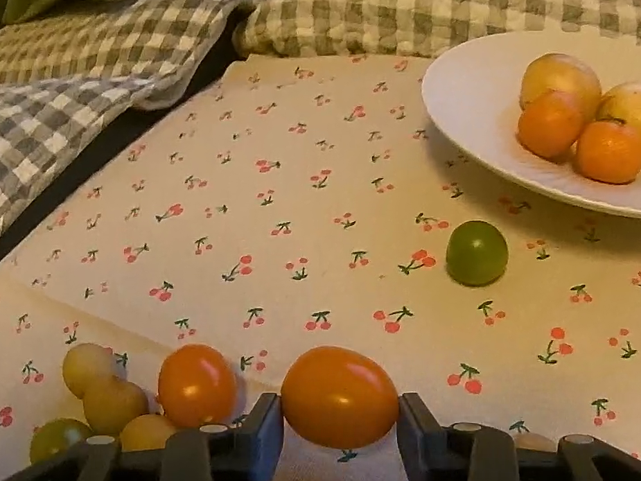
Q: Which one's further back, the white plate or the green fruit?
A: The white plate
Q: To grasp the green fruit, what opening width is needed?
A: 2.8 centimetres
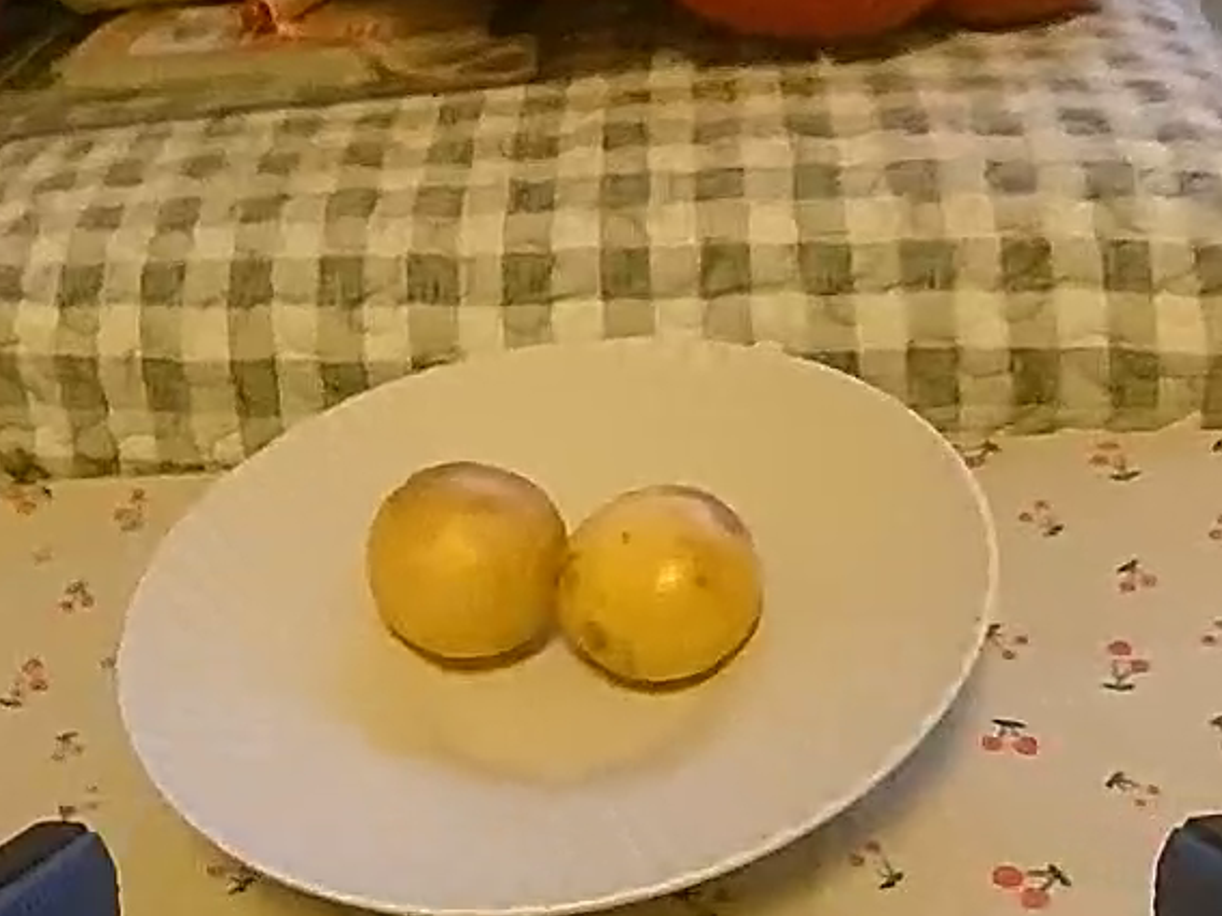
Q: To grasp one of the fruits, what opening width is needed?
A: 5.1 centimetres
